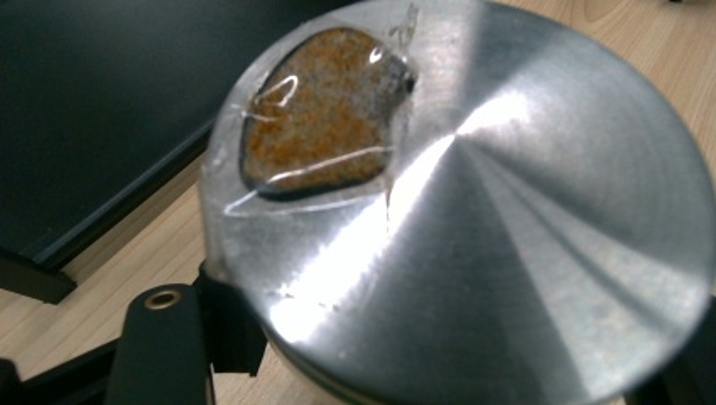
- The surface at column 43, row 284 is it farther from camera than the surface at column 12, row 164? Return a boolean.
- False
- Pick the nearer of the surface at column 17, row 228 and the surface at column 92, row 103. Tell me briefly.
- The surface at column 17, row 228 is in front.
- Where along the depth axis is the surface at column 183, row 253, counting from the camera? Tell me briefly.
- It's roughly 0.142 m from the lens.
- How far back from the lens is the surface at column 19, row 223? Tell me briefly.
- Approximately 0.148 m.
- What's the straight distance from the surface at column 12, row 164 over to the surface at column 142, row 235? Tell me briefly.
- roughly 0.076 m
